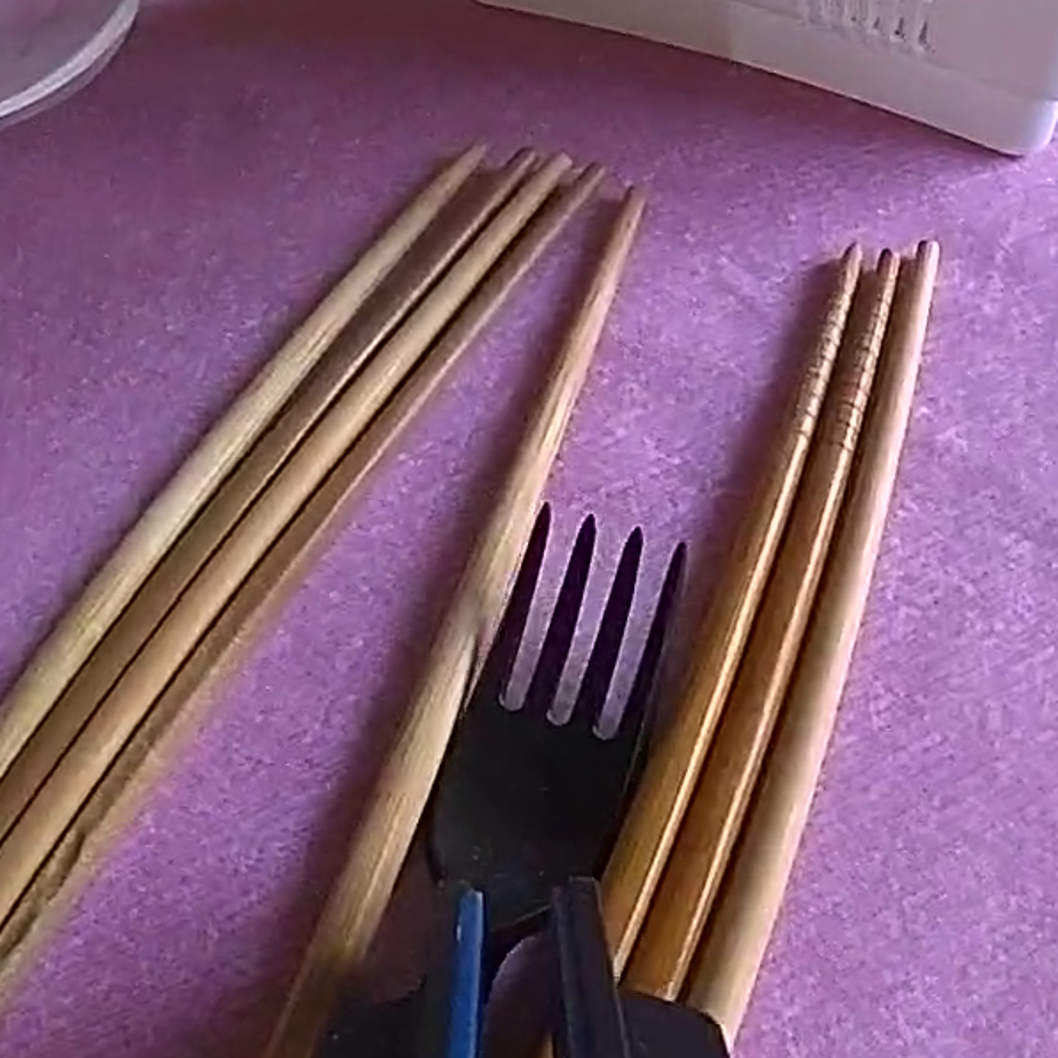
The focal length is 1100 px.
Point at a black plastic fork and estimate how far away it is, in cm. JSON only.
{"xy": [530, 793], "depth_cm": 14.5}
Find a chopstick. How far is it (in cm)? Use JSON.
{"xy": [264, 392], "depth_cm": 17.4}
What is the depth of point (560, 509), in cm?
16.2
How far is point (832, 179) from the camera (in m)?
0.18
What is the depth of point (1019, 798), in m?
0.14
